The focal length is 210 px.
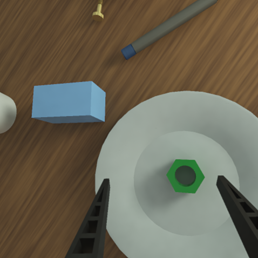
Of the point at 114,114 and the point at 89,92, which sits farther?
the point at 114,114

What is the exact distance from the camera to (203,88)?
23.4 centimetres

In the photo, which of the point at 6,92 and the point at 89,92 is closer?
the point at 89,92

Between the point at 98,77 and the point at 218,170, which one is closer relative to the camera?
the point at 218,170

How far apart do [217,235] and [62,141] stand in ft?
0.669

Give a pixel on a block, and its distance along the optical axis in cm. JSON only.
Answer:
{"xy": [69, 103], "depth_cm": 22.7}

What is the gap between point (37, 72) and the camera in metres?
0.294

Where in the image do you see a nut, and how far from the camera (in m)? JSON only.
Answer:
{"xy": [186, 187], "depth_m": 0.205}

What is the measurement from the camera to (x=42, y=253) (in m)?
0.255

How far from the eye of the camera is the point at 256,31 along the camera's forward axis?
22.8 cm

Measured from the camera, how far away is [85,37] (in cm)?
28.2

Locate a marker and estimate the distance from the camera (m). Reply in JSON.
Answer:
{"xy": [167, 27], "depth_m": 0.241}

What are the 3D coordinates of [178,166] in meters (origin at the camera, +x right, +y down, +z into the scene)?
(0.050, 0.037, 0.209)

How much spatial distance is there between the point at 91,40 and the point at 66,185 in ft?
0.622

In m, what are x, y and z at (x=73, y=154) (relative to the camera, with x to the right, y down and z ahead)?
(-0.070, 0.031, 0.263)

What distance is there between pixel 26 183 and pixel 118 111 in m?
0.155

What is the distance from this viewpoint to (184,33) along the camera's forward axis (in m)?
0.248

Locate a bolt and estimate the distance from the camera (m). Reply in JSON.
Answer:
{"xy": [97, 14], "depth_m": 0.265}

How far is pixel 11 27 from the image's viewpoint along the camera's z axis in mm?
317

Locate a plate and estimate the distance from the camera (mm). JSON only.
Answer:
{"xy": [216, 150], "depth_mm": 218}

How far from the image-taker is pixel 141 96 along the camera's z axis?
25.1cm

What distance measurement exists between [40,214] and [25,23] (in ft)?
0.885
